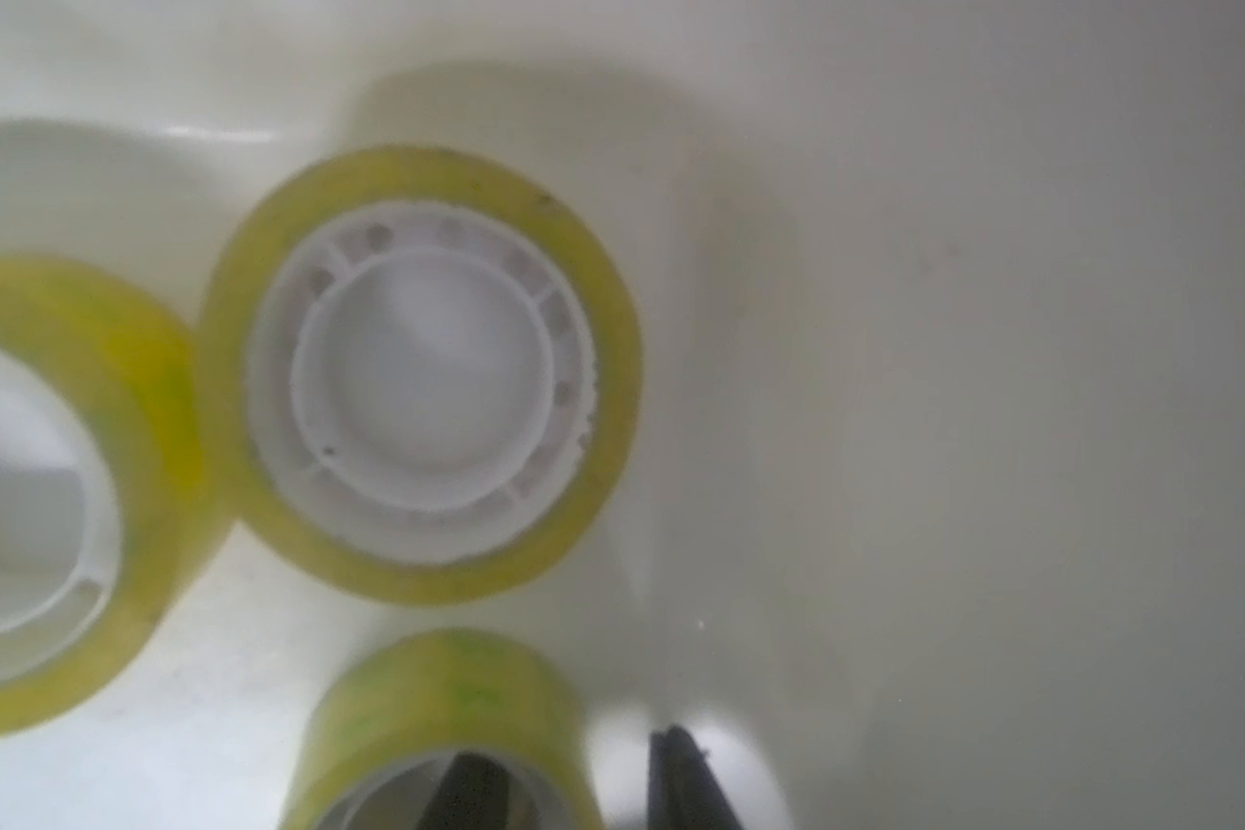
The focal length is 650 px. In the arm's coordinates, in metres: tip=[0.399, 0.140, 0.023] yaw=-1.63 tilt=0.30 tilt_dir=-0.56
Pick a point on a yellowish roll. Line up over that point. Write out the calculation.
Yellowish roll: at (438, 723)
Going straight down, the gripper lands at: (579, 761)
Error right in the image: about -0.019 m
Error up in the image: about 0.016 m
Image right, in the arm's axes = (cos(yaw), sin(yaw)) = (cos(-1.63), sin(-1.63)) = (-0.059, -0.998)
Image up, in the arm's axes = (-sin(yaw), cos(yaw)) = (0.998, -0.059)
Move = error right * image right + error up * image up = -0.019 * (-0.059, -0.998) + 0.016 * (0.998, -0.059) = (0.017, 0.018) m
Goal = tip + move = (0.399, 0.140) + (0.017, 0.018) = (0.416, 0.158) m
Distance to move = sqrt(0.017^2 + 0.018^2) = 0.025 m
Lined up already (within 0.02 m)? 0.025 >= 0.02, so no
